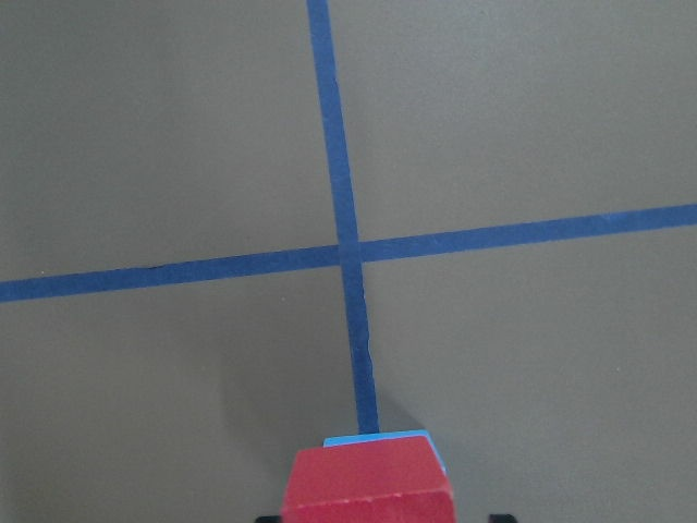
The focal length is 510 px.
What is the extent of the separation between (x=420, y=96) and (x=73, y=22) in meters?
0.17

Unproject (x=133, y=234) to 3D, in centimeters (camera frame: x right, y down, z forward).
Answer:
(-10.3, -1.4, 24.2)

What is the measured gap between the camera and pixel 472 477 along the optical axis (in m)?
0.24

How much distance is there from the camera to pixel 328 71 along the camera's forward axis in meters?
0.24

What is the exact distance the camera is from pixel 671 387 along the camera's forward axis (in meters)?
0.24

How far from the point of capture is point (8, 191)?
9.57 inches

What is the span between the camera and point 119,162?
24.2 centimetres

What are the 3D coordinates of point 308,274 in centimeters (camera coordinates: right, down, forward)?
(-1.9, 0.5, 24.1)

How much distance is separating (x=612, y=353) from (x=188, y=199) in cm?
21.4

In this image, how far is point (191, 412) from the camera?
24.1cm

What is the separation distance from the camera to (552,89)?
9.47 inches

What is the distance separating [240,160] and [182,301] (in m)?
0.07

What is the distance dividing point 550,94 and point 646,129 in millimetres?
49

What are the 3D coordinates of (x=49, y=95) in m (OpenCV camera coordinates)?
(-0.144, -0.081, 0.243)

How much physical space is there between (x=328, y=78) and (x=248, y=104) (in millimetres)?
40

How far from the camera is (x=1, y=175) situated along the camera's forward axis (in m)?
0.24

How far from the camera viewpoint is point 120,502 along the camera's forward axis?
24.1 cm

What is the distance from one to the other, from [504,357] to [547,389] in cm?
2.5
